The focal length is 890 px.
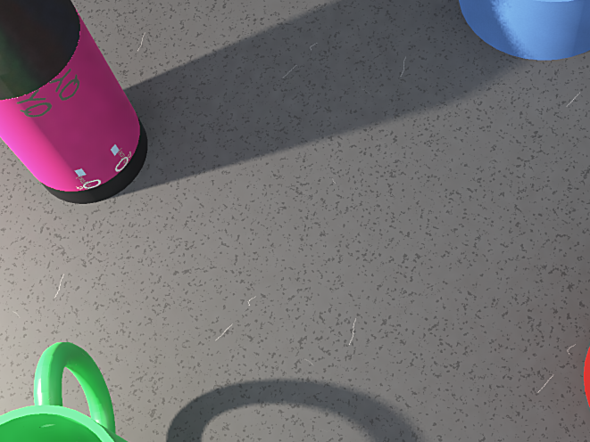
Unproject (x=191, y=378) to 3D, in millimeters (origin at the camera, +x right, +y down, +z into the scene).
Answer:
(-49, 74, 421)

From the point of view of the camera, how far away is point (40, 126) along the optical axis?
40.1 centimetres

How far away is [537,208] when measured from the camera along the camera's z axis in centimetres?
43.1

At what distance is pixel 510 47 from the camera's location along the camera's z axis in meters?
0.466

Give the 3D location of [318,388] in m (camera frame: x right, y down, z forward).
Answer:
(0.011, 0.077, 0.410)

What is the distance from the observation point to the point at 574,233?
42.3 centimetres

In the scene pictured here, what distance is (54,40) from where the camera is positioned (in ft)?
1.211

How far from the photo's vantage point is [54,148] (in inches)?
16.45

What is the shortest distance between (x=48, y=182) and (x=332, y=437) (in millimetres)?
192

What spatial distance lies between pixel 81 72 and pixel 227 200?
10.3 centimetres

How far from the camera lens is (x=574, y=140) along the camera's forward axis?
444 millimetres

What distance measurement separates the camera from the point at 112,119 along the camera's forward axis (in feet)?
1.415

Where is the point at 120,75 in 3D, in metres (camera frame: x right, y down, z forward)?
(-0.099, -0.082, 0.502)

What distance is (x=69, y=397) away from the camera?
0.425m
